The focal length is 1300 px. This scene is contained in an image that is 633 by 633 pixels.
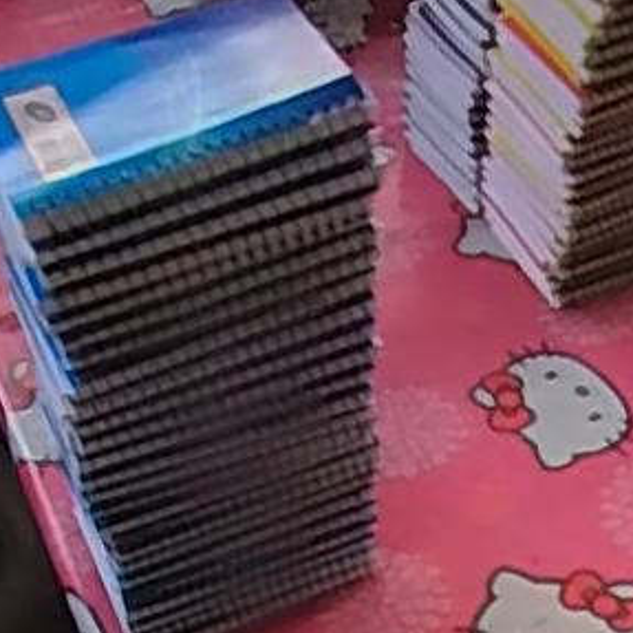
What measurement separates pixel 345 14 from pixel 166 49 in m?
0.530

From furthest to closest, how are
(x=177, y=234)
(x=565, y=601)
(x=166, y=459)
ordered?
(x=565, y=601)
(x=166, y=459)
(x=177, y=234)

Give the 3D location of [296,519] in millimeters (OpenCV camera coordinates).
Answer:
(-9, 96, 609)

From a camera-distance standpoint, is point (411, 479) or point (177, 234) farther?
point (411, 479)

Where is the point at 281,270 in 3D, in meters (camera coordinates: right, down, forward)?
(-0.014, -0.017, 0.496)

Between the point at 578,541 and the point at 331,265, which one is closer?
the point at 331,265

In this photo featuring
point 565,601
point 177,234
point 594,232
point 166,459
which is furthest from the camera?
point 594,232

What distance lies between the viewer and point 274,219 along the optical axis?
476 mm

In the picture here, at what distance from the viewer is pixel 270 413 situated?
542mm

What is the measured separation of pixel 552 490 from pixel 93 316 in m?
0.320

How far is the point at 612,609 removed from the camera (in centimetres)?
64.2

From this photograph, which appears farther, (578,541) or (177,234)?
(578,541)

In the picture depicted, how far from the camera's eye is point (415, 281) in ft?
2.687

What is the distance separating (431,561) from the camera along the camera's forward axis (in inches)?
26.05

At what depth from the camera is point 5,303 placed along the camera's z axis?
2.577ft

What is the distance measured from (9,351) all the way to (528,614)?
343 millimetres

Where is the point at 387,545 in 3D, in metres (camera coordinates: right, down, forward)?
(0.036, 0.118, 0.662)

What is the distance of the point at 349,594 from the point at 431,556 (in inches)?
1.93

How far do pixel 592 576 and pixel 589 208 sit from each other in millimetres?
208

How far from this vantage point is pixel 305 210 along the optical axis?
0.479 meters

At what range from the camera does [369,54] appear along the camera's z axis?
0.982 metres

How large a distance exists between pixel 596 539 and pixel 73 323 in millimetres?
327

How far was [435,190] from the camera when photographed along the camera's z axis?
0.869 m
